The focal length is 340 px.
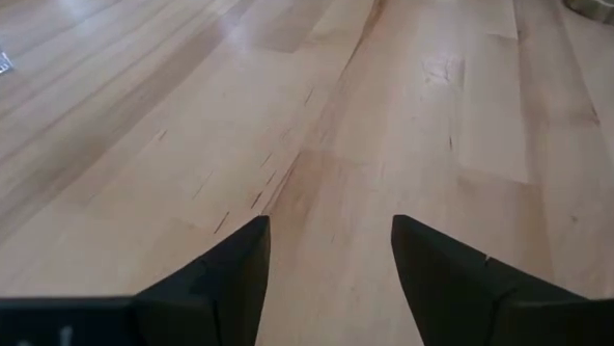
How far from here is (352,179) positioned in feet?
0.640

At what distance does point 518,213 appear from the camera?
0.182 meters

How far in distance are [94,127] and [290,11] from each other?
218 mm

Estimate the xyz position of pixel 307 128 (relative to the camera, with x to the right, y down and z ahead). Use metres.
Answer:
(0.000, -0.030, 0.223)

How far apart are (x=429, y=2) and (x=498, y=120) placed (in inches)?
7.77

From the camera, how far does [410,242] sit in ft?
0.300

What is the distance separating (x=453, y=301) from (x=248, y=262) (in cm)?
4.6

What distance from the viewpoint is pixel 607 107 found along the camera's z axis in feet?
0.817

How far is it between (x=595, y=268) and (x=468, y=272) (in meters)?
0.145

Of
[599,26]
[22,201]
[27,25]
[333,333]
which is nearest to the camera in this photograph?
[333,333]

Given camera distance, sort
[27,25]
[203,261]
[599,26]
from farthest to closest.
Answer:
[599,26] → [27,25] → [203,261]

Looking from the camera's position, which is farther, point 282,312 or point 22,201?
point 22,201

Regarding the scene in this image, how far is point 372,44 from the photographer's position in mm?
301

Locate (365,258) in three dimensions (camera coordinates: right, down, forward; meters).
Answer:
(0.028, 0.041, 0.162)

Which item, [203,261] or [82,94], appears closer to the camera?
[203,261]

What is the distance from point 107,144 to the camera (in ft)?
0.680

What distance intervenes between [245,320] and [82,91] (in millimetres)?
243

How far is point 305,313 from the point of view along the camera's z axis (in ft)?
0.472

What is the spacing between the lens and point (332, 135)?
21.9 centimetres

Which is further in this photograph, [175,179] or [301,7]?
[301,7]

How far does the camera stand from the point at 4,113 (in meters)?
0.224

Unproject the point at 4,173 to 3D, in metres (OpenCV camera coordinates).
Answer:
(-0.175, 0.000, 0.190)

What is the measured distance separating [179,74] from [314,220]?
0.169 meters
